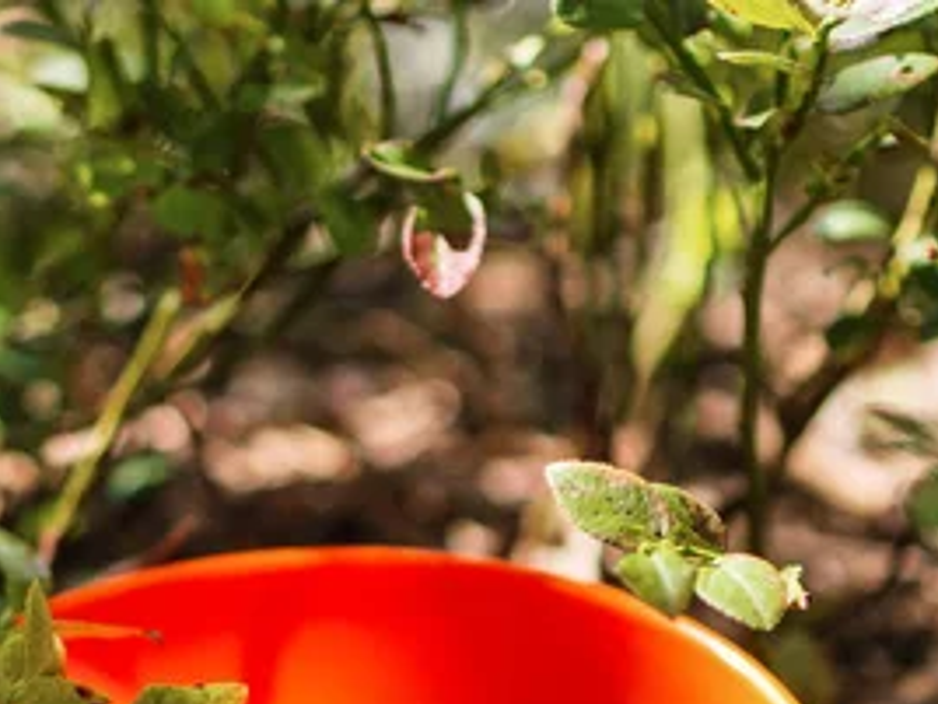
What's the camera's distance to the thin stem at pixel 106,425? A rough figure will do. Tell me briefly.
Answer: The thin stem at pixel 106,425 has a depth from the camera of 51 cm.
